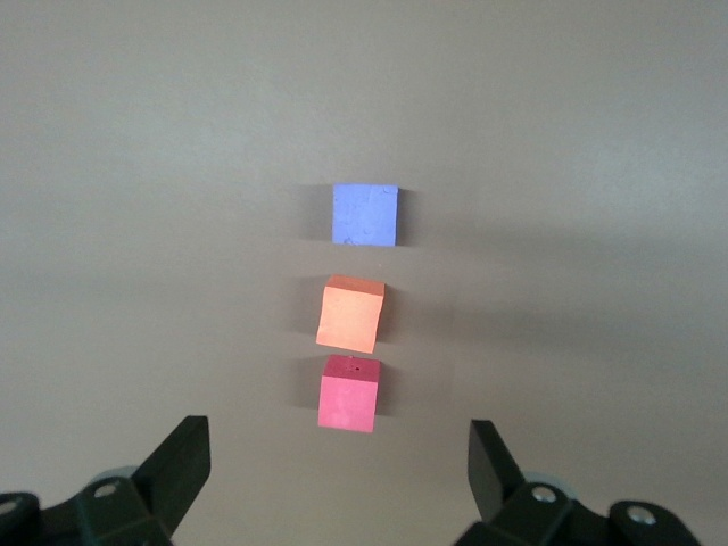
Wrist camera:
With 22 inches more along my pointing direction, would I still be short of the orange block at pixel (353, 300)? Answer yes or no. No.
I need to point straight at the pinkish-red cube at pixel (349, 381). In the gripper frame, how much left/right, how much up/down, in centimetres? 0.9 to the left, 7.3 down
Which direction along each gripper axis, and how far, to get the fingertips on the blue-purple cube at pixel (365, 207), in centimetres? 0.8 to the right, 10.7 up, 27.3 forward
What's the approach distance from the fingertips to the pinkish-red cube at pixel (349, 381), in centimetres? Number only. 29.6
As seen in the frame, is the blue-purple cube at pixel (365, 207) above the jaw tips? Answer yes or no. Yes.
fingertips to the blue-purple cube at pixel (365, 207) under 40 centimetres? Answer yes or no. Yes.
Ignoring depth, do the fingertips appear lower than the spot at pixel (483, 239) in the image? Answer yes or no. Yes.
